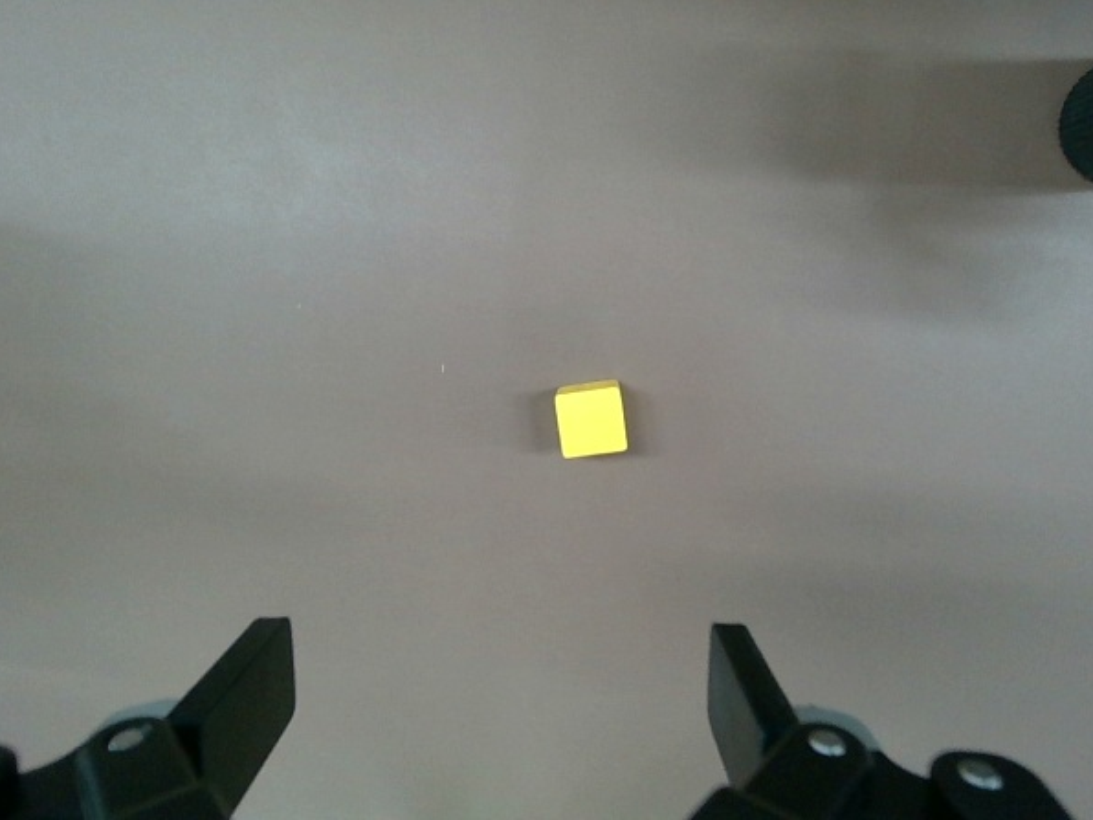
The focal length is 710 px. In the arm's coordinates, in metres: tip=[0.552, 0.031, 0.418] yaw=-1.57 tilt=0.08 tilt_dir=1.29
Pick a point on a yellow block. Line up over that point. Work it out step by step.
Yellow block: at (589, 421)
Going straight down, the gripper lands at: (573, 414)
Gap right in the image ~ 0.012 m
Gap up in the image ~ -0.005 m
Image right, in the arm's axes = (cos(yaw), sin(yaw)) = (cos(-1.57), sin(-1.57)) = (0.001, -1.000)
Image up, in the arm's axes = (-sin(yaw), cos(yaw)) = (1.000, 0.001)
Move = gap right * image right + gap up * image up = 0.012 * (0.001, -1.000) + (-0.005) * (1.000, 0.001) = (-0.005, -0.012) m
Target = tip + move = (0.552, 0.031) + (-0.005, -0.012) = (0.547, 0.019) m
Length of the move = sqrt((-0.005)**2 + (-0.012)**2) = 0.013 m
Already lined up (within 0.02 m)? 0.013 < 0.02, so yes
